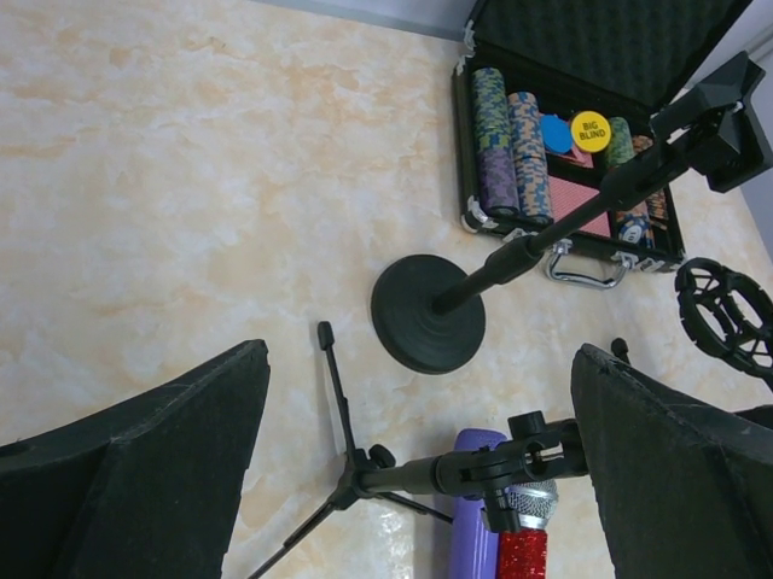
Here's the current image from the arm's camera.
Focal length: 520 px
Input: Can you confirm the red mic at (539, 506) lies to the right of the end effector? True or false?
Output: true
Input: I need the distance between the fingertips and the purple microphone at (475, 542). Report lengths in cm.
Output: 27.8 centimetres
Input: Along the approach vector, what's the offset from the TCP to the red mic at (539, 506)? Report lengths in cm.
Output: 5.1 centimetres
